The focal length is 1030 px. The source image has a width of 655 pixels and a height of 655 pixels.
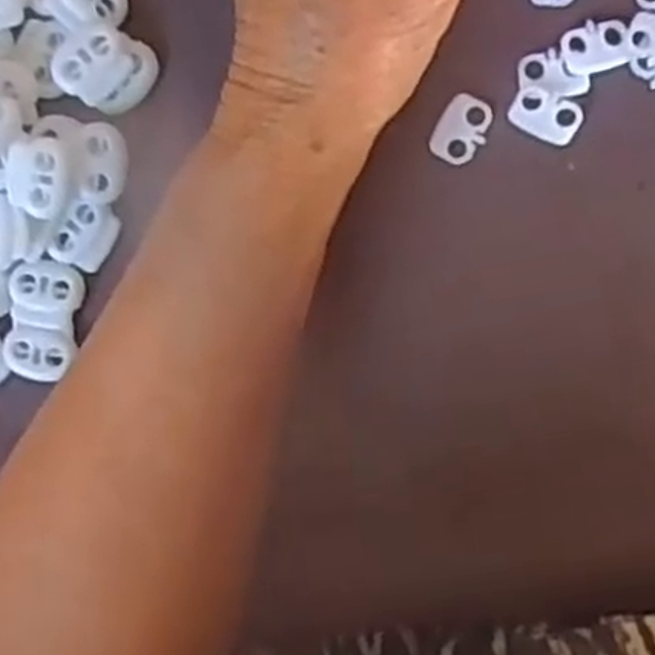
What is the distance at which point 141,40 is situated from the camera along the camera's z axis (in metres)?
0.287

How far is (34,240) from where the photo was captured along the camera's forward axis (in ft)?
0.946

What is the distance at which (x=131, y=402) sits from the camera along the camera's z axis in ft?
0.810

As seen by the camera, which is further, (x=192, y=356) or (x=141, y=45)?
(x=141, y=45)

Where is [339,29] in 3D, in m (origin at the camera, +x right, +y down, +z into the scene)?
(0.003, -0.063, 0.216)

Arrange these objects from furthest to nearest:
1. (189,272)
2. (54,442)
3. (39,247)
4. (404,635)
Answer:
(404,635) > (39,247) > (54,442) > (189,272)

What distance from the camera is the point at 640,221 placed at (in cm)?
28.3

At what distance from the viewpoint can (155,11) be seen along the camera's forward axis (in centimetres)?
28.5

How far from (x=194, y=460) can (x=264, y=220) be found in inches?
2.55

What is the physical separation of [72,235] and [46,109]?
37 mm

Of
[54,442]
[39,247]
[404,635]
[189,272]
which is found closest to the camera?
[189,272]

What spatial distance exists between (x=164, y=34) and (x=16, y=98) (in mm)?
46

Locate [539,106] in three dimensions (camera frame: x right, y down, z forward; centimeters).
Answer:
(5.7, -6.0, 27.7)

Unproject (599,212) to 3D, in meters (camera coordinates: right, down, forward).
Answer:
(0.074, -0.032, 0.284)

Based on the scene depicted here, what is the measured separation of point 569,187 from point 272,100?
0.098 meters

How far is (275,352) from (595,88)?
4.45 inches

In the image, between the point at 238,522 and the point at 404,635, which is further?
the point at 404,635

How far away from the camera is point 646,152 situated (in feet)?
0.919

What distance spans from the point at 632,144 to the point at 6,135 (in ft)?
0.562

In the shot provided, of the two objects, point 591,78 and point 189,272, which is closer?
point 189,272

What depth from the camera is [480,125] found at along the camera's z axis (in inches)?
11.09

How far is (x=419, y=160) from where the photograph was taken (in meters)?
0.284

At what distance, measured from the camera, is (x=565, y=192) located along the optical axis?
28.4 centimetres
